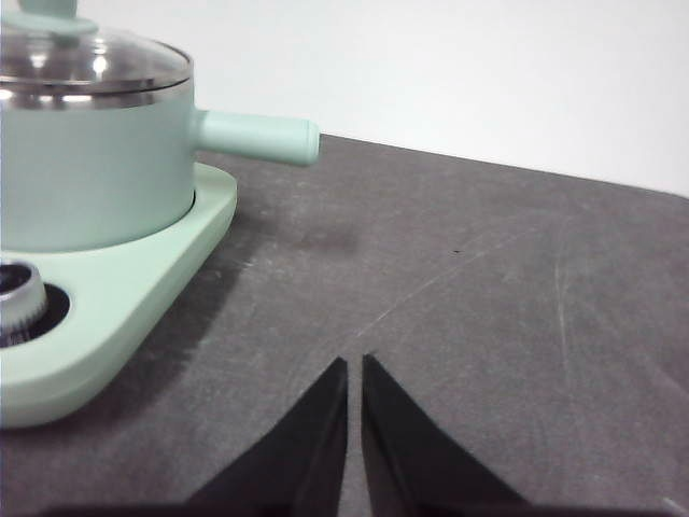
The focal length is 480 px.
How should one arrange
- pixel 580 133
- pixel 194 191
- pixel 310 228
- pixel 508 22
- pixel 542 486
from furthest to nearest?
pixel 580 133 → pixel 508 22 → pixel 310 228 → pixel 194 191 → pixel 542 486

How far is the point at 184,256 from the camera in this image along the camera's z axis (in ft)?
0.970

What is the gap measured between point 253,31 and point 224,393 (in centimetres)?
54.0

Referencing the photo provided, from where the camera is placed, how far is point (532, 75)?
2.110ft

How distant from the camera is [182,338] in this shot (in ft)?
1.008

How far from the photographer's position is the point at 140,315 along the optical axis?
0.818 feet

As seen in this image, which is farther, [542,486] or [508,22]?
[508,22]

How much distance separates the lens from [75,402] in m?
0.221

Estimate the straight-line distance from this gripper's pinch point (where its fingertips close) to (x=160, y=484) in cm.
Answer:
15.5

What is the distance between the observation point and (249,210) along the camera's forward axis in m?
0.469

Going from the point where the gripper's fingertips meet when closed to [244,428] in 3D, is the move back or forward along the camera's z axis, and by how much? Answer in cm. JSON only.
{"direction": "forward", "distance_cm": 13.4}

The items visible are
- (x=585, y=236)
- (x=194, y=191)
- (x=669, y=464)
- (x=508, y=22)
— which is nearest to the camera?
(x=669, y=464)

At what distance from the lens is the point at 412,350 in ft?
1.080

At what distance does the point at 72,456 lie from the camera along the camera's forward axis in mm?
230

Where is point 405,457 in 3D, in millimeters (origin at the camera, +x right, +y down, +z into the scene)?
(8, 32, 77)

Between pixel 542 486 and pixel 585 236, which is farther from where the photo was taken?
pixel 585 236

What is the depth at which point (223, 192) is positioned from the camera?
1.201 ft

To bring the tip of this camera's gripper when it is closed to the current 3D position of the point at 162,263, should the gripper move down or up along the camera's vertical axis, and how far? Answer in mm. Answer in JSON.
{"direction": "up", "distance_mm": 26}

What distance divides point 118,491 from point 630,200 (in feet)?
2.170

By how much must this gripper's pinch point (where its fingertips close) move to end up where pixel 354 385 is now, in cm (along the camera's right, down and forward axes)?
(0.0, 4.8, 17.0)

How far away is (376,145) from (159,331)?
465mm

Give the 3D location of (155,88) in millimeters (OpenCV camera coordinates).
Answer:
(-109, -93, 269)

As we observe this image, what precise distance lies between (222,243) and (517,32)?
18.52 inches

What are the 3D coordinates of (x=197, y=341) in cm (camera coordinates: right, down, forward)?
(-9.8, 5.4, 30.7)

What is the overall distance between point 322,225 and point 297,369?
19.4 centimetres

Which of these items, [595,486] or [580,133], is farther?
[580,133]

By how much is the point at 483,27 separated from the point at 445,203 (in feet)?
0.818
